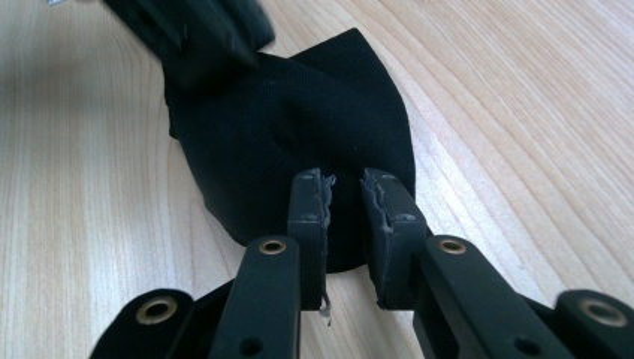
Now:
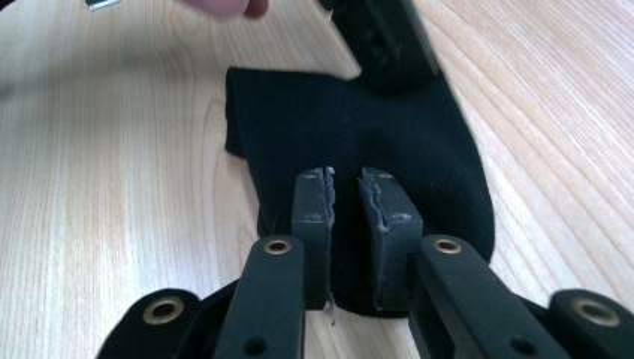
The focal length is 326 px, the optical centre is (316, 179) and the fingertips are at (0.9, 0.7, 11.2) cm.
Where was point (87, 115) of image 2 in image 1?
[47, 105]
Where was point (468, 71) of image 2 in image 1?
[409, 42]
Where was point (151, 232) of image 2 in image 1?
[109, 210]
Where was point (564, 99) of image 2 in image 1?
[495, 64]
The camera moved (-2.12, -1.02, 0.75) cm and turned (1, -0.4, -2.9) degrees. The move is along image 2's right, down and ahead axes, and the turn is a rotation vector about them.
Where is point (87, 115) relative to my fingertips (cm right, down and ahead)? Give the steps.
Same point in image 1: (47, 105)
Lens distortion: small
Corrected for the turn = (47, 105) rotated by (-1, 0.4, 2.9) degrees = (56, 98)
Parallax in x = 56 - 87 = -31 px
Pixels from centre = 56 - 316 = -260 px
Depth = (focal length · move right - pixels from centre · move ahead) / parallax = (326 · (-2.12) - (-260) · 0.75) / (-31) = (-691.12 - (-195)) / (-31) = -496.12 / (-31) = 16.0 cm
Right of the camera ≈ -11.4 cm
Down from the camera ≈ -3.1 cm
Offset = (right, down, depth) - fingertips = (-11.4, -3.1, 16.0) - (0.9, 0.7, 11.2) = (-12.3, -3.8, 4.8) cm
Between the fingers? no
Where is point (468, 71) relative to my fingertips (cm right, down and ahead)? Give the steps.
Same point in image 1: (409, 42)
Lens distortion: small
Corrected for the turn = (409, 42) rotated by (-1, 0.4, 2.9) degrees = (417, 53)
Parallax in x = 417 - 468 = -51 px
Pixels from centre = 417 - 316 = 101 px
Depth = (focal length · move right - pixels from centre · move ahead) / parallax = (326 · (-2.12) - 101 · 0.75) / (-51) = (-691.12 - 75.75) / (-51) = -766.87 / (-51) = 15.0 cm
Right of the camera = (x - centre x) · depth / focal length = (468 - 316) · 15.0 / 326 = 7.0 cm
Down from the camera = (y - centre y) · depth / focal length = (71 - 179) · 15.0 / 326 = -5.0 cm
Offset = (right, down, depth) - fingertips = (7.0, -5.0, 15.0) - (0.9, 0.7, 11.2) = (6.1, -5.7, 3.8) cm
Between the fingers? no
